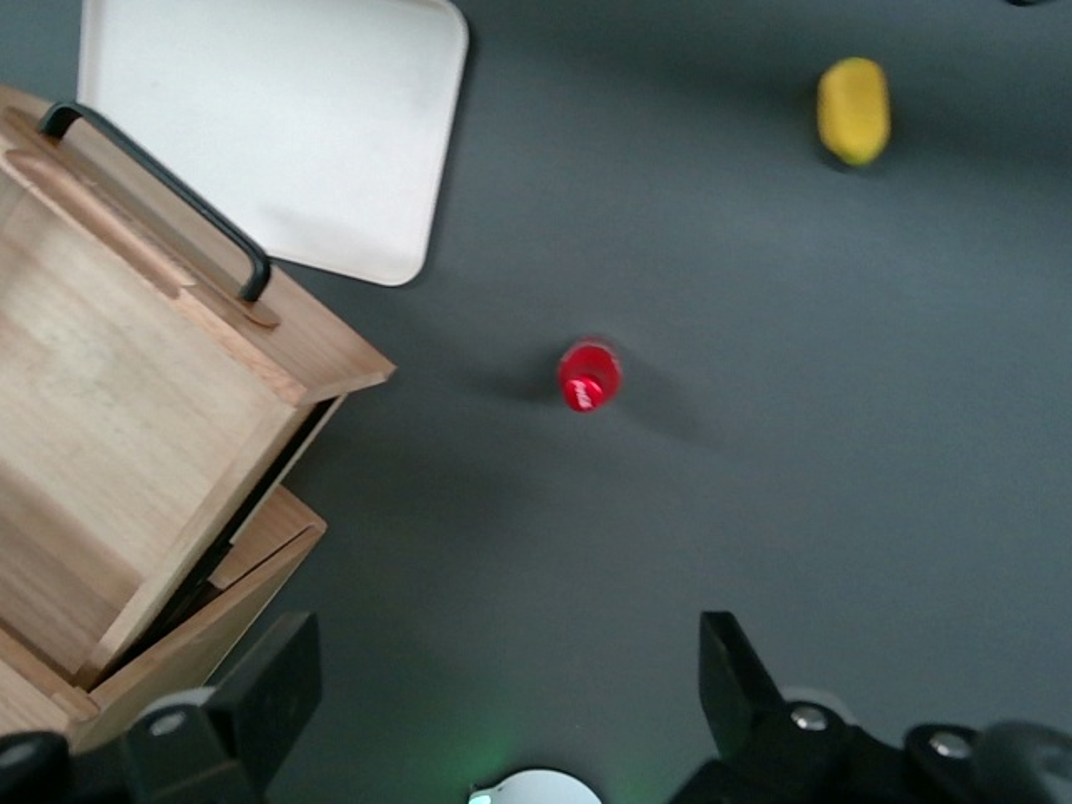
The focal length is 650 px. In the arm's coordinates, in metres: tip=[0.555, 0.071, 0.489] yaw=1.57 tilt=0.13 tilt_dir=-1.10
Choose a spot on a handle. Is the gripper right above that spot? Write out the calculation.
Handle: at (206, 210)
Going straight down, the gripper lands at: (584, 393)
Error right in the picture ≈ -0.225 m
Error up in the picture ≈ 0.127 m
Picture right, in the arm's axes = (cos(yaw), sin(yaw)) = (cos(1.57), sin(1.57)) = (0.001, 1.000)
Picture up, in the arm's axes = (-sin(yaw), cos(yaw)) = (-1.000, 0.001)
Move = error right · picture right + error up · picture up = -0.225 · (0.001, 1.000) + 0.127 · (-1.000, 0.001) = (-0.127, -0.225) m
Target = tip + move = (0.555, 0.071) + (-0.127, -0.225) = (0.428, -0.154) m
Distance to move = √((-0.127)² + (-0.225)²) = 0.258 m
Lined up (within 0.02 m)? 0.258 ≥ 0.02, so no
